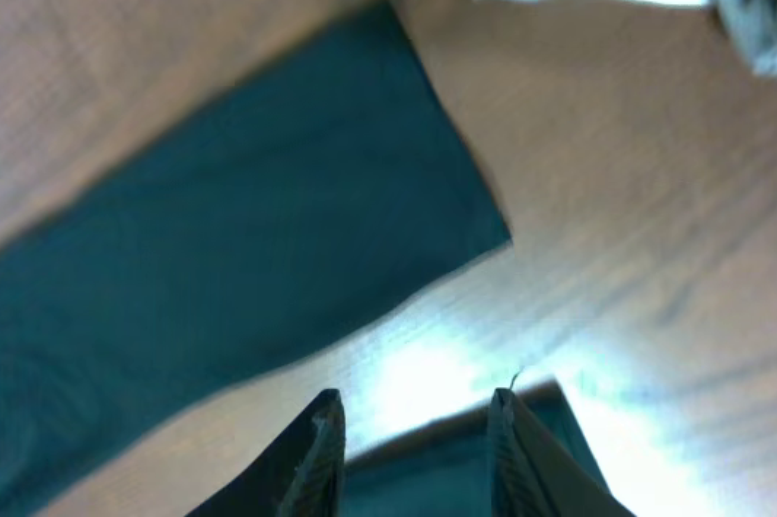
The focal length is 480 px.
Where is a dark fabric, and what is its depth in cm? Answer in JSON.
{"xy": [302, 204], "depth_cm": 23.5}
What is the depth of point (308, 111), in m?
0.23
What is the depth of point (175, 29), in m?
0.22
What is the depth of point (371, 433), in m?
0.26
